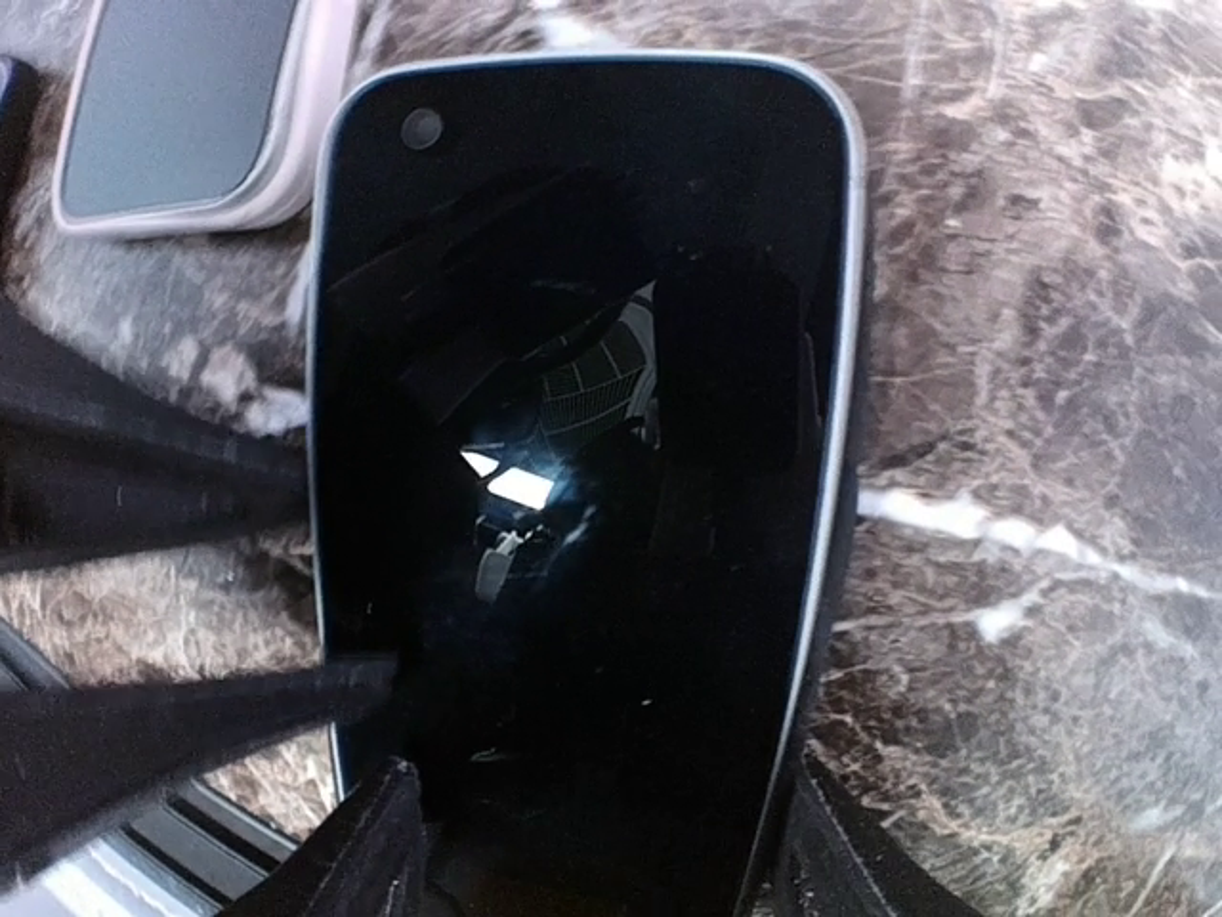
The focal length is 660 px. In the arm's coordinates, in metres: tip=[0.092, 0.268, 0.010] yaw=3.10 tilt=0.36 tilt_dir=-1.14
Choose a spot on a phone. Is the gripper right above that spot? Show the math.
Phone: pixel (583, 314)
Spot straight below the gripper: (596, 789)
Error right in the picture ≈ -0.001 m
Error up in the picture ≈ 0.072 m
Picture right, in the arm's axes = (cos(yaw), sin(yaw)) = (cos(3.10), sin(3.10)) = (-0.999, 0.042)
Picture up, in the arm's axes = (-sin(yaw), cos(yaw)) = (-0.042, -0.999)
Move = error right × picture right + error up × picture up = -0.001 × (-0.999, 0.042) + 0.072 × (-0.042, -0.999) = (-0.002, -0.072) m
Goal = tip + move = (0.092, 0.268) + (-0.002, -0.072) = (0.090, 0.196) m
Length of the move = √((-0.002)² + (-0.072)²) = 0.072 m
Lined up (within 0.02 m)? 0.072 ≥ 0.02, so no
